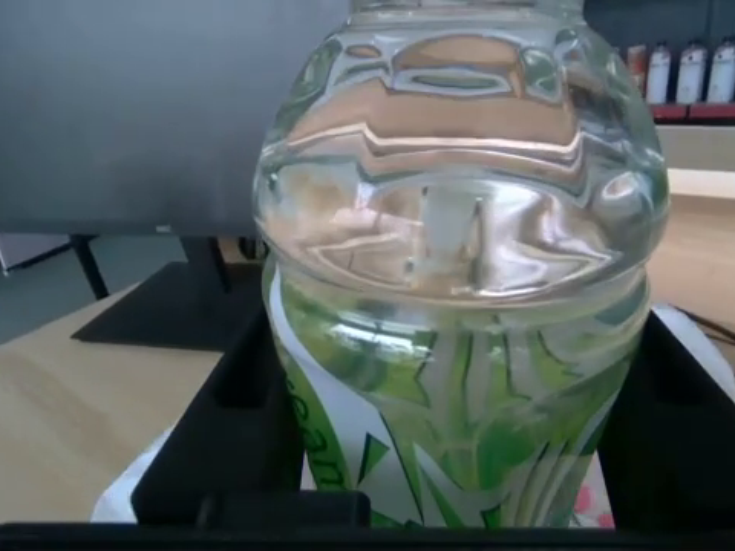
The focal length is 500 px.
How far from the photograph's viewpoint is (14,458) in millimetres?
449

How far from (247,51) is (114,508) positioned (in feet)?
1.368

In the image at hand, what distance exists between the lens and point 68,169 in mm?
591

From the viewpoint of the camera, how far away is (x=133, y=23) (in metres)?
0.521

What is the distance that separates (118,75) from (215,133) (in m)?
0.122

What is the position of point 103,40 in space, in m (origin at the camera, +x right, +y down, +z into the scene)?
(-0.271, -0.243, 0.535)

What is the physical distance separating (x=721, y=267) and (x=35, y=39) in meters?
0.728

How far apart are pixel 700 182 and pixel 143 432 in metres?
0.493

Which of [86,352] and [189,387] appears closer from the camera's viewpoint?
[189,387]

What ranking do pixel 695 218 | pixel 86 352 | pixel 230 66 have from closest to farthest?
pixel 695 218, pixel 230 66, pixel 86 352

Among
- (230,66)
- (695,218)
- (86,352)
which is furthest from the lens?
(86,352)

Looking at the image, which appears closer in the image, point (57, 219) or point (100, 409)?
point (100, 409)

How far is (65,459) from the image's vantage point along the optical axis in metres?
0.439

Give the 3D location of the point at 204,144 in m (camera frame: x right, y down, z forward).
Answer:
(-0.169, -0.137, 0.536)

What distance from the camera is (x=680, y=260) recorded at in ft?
1.480

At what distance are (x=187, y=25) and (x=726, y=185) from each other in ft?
1.629

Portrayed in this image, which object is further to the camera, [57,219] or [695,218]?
[57,219]

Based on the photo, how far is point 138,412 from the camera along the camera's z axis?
483mm

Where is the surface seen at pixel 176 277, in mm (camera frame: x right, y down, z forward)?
(-257, 3, 699)

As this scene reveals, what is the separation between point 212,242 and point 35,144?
0.220 meters

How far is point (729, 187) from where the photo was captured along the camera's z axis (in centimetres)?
32.1

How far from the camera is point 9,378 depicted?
56.0 centimetres

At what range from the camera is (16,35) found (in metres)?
0.560
